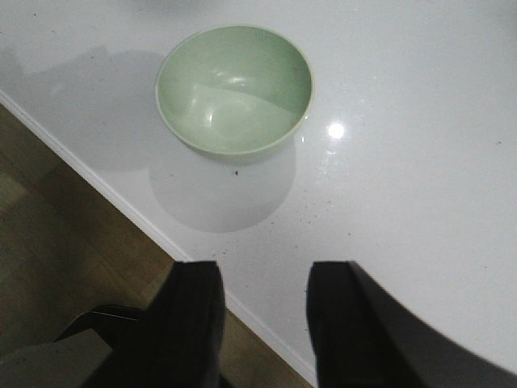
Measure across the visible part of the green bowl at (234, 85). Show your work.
Real size ≈ 12.9 cm
Opposite edges: (157, 78), (308, 104)
Size in the image = √((308 − 157)² + (104 − 78)²) = 153 px
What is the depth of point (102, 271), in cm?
107.1
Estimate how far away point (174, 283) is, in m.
0.100
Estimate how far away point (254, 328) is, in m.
0.311
